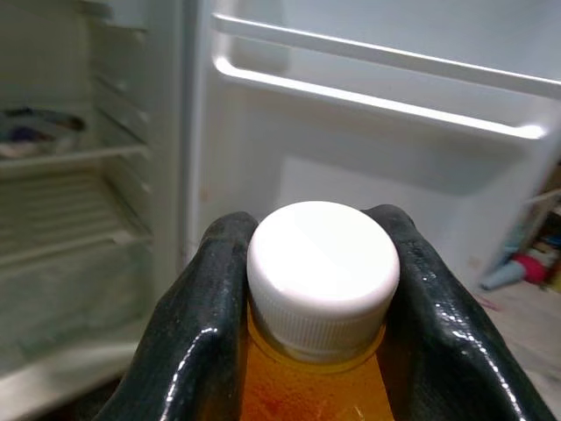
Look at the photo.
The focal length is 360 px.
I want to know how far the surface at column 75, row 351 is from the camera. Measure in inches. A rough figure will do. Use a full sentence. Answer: In this image, the depth of the surface at column 75, row 351 is roughly 27 inches.
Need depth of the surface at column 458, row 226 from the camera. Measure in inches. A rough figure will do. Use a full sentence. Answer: The distance between the lens and the surface at column 458, row 226 is 17 inches.
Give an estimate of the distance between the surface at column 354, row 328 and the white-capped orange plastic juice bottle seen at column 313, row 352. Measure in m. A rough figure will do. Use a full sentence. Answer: The distance from the surface at column 354, row 328 to the white-capped orange plastic juice bottle seen at column 313, row 352 is 0.01 metres.
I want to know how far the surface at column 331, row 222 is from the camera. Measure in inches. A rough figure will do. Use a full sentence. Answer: Along the camera's viewing axis, the surface at column 331, row 222 is 3 inches out.
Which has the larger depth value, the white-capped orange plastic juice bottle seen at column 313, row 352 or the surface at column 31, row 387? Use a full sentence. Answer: Of the pair the white-capped orange plastic juice bottle seen at column 313, row 352 and the surface at column 31, row 387, the one farther out is the surface at column 31, row 387.
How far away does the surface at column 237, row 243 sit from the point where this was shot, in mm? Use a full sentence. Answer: The z-distance from the camera to the surface at column 237, row 243 is 74 millimetres.
